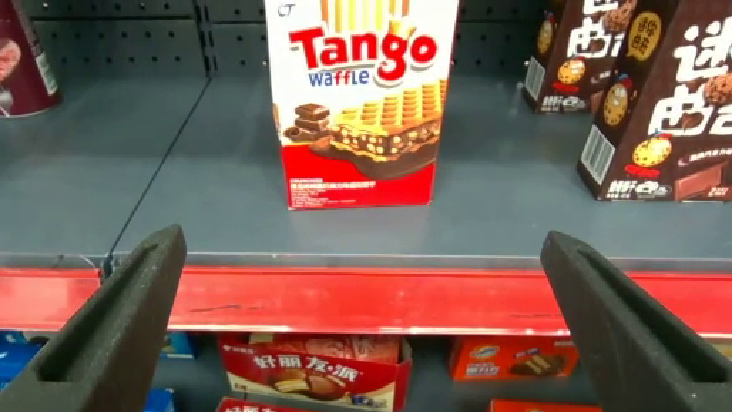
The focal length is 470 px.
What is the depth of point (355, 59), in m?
0.275
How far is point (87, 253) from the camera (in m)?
0.300
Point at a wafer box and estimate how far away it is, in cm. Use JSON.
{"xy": [362, 99], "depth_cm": 29.1}
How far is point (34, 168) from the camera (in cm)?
37.1
